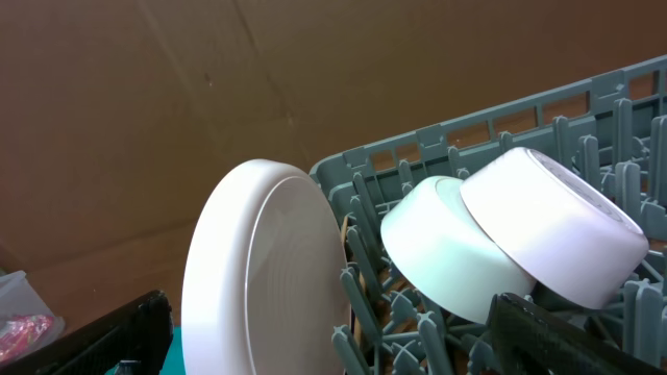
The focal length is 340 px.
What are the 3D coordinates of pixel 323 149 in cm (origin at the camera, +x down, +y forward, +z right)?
(-6.7, 62.3, -1.2)

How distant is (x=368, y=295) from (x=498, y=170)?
16.4 centimetres

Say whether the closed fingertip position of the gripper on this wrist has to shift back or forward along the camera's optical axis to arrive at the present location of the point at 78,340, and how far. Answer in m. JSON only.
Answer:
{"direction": "back", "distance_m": 0.031}

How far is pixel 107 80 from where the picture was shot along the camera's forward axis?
594 millimetres

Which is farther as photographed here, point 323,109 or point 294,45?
point 323,109

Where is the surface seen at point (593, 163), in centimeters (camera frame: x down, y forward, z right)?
(-2.0, 29.0, 22.8)

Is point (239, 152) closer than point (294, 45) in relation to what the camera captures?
No

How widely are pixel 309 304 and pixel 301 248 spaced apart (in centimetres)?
3.4

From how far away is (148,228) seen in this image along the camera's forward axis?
738mm

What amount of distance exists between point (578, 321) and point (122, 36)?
27.58 inches

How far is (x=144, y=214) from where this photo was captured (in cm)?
72.1

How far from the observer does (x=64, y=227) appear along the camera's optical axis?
2.487 feet

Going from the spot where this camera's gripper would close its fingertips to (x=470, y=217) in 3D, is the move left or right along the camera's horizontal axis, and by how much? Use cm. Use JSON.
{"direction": "right", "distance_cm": 9.2}

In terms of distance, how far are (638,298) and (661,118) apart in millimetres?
192

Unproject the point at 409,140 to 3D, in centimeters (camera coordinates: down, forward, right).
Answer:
(-5.6, 41.1, 9.6)

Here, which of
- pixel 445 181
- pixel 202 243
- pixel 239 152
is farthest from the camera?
pixel 239 152

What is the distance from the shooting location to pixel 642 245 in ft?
0.61

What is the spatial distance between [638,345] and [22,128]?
0.92 m

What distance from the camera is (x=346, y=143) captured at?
0.61 metres

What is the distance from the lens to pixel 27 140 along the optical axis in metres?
0.66

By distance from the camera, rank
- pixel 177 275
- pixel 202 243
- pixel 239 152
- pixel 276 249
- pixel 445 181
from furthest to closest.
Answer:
pixel 239 152 → pixel 177 275 → pixel 445 181 → pixel 276 249 → pixel 202 243

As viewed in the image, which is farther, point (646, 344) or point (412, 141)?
point (412, 141)

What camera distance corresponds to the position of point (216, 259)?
0.500 feet

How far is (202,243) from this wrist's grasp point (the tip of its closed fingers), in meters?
0.09

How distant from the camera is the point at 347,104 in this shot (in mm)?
582

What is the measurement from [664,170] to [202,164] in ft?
2.13

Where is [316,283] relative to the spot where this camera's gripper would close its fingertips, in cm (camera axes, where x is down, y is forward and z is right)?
(3.0, 12.9, -0.9)
